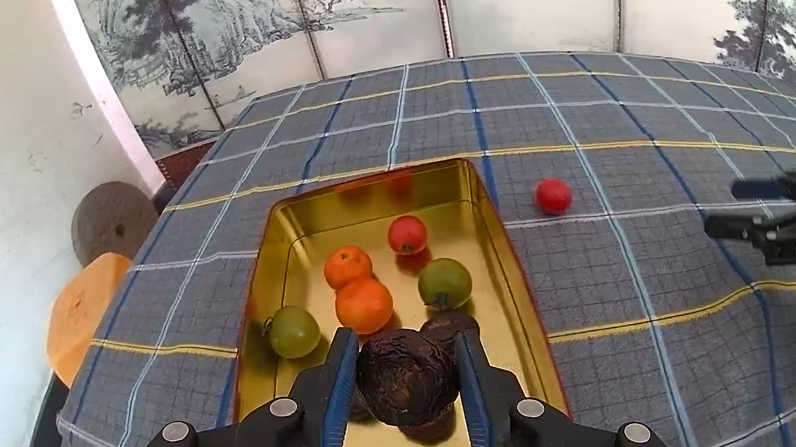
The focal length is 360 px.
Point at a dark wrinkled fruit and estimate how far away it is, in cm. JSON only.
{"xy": [406, 385], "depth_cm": 10.6}
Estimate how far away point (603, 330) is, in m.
0.22
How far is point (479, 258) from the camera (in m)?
0.28
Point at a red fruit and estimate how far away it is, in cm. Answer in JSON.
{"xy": [408, 234], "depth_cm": 27.9}
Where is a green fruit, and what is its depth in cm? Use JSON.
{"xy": [294, 331], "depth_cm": 23.1}
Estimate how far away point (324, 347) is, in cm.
25.2
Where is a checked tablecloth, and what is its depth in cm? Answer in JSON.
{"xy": [640, 258], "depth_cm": 24.7}
